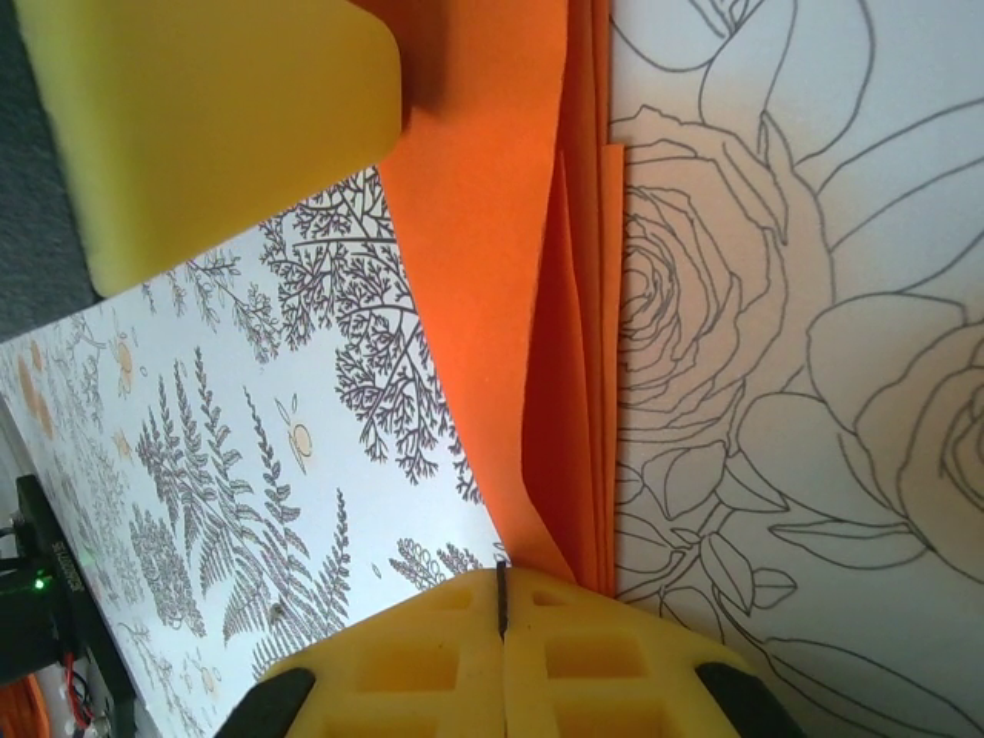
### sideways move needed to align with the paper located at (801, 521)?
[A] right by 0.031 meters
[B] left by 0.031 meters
A

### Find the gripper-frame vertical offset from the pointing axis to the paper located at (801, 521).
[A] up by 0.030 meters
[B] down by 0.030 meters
A

